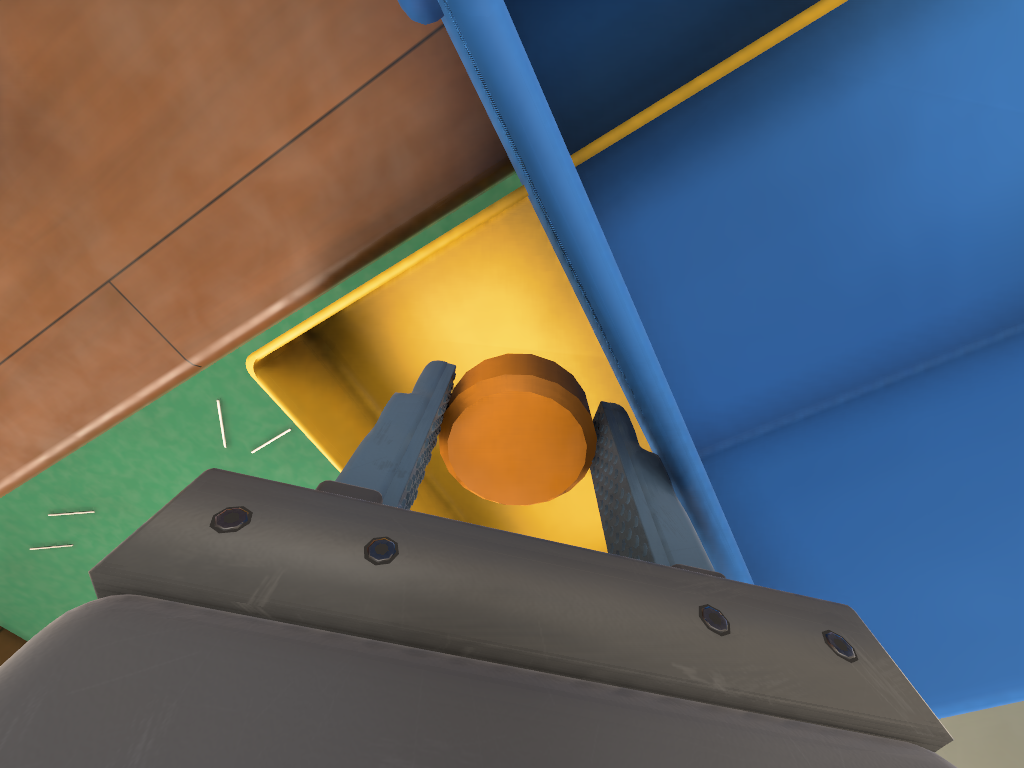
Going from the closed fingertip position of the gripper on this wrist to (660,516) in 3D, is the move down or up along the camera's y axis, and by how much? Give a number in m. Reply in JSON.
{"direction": "down", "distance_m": 0.024}

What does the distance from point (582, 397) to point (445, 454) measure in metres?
0.052

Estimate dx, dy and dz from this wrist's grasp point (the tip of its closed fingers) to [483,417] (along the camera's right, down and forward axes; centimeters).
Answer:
(-1.4, 0.3, -2.2)

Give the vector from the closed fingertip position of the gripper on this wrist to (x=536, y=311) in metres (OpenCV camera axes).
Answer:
(0.012, -0.057, 0.116)

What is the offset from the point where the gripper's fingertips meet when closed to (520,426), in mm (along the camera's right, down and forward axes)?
(-1, 6, -21)

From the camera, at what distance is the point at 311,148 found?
242 millimetres

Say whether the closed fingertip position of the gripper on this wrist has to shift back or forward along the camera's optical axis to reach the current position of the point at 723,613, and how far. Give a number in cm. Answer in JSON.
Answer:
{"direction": "back", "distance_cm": 9.2}

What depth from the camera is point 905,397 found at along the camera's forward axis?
26.0cm

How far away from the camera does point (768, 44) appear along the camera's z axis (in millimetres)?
154

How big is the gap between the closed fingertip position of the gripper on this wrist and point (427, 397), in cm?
4.5

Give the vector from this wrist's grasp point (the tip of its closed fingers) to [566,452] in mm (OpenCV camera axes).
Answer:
(14, 16, -17)

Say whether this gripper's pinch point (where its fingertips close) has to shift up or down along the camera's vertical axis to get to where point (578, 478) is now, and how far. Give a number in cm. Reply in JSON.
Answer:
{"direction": "down", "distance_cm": 2.6}

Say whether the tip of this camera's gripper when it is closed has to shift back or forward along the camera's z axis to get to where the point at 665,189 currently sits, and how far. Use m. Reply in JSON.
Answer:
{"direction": "forward", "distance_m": 0.074}

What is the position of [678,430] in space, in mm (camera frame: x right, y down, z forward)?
(41, 11, 96)

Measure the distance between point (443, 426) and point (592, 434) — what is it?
0.168 ft

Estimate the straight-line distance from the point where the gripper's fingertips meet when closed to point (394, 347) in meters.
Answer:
0.160

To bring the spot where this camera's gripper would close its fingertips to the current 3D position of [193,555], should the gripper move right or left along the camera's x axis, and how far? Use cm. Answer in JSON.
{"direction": "left", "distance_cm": 4.4}

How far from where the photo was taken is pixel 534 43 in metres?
0.199

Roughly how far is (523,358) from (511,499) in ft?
0.171

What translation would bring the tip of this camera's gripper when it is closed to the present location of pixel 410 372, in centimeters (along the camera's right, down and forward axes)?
(-7.9, -1.6, 13.7)
